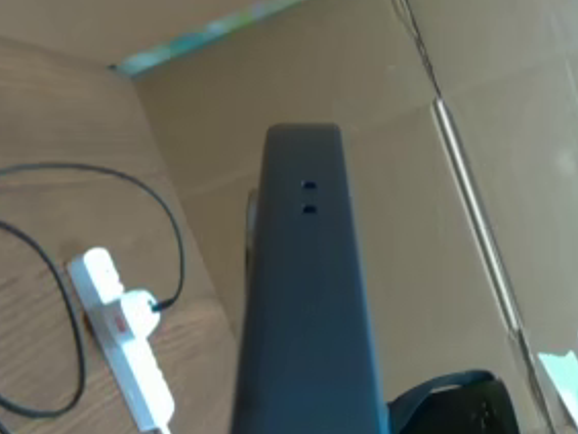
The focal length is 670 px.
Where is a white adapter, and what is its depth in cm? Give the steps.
Position in the image: (121, 312)
Opposite edges: (95, 247), (169, 421)
Apparent span = √((169 - 95)² + (421 - 247)²) = 189 px
True span ≈ 21.1 cm
Depth = focal length · true span / apparent span = 670 · 21.1 / 189 = 74.8 cm
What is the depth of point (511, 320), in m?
1.056
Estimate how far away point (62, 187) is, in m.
0.752
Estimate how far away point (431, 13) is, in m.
0.991
